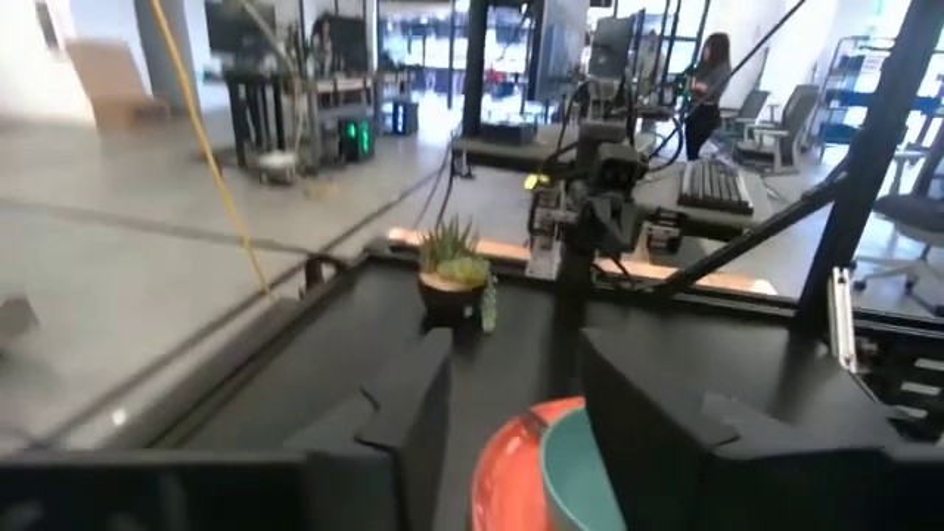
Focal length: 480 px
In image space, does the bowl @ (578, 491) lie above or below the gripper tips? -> Below.
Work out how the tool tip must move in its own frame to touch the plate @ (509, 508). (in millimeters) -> Right by 17 mm, then down by 259 mm, then forward by 201 mm.
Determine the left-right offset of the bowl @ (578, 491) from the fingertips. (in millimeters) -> Right by 74 mm.
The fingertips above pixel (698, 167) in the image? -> No.
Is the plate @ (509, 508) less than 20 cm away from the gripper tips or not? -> No.
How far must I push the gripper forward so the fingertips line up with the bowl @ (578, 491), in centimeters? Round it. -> About 21 cm.
